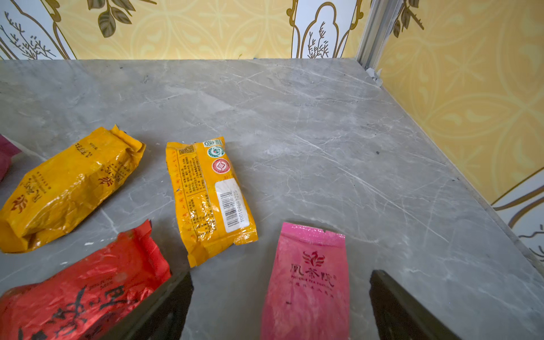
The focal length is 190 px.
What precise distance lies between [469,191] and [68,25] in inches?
26.37

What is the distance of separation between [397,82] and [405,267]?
0.35m

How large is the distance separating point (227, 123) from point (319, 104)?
0.15 m

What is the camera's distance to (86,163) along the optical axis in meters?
0.16

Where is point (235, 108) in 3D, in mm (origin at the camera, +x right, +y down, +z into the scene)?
(-63, -89, 291)

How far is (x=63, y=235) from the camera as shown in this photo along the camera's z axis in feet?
0.50

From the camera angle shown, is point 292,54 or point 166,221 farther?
point 292,54

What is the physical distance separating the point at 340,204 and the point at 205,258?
0.14 metres

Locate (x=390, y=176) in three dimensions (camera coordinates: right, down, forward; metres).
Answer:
(0.135, 0.006, 0.227)

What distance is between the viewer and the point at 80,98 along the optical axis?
28.0 cm

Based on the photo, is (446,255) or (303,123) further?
(303,123)

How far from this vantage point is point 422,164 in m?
0.24

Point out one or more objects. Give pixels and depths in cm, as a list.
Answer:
- pink sachet (306, 279): 13.0 cm

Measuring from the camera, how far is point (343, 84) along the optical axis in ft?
1.20

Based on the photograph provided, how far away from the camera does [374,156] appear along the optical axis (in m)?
0.25

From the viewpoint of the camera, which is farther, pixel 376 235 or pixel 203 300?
pixel 376 235

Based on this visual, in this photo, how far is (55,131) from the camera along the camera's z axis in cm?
23.5

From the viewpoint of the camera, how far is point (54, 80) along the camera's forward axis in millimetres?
304
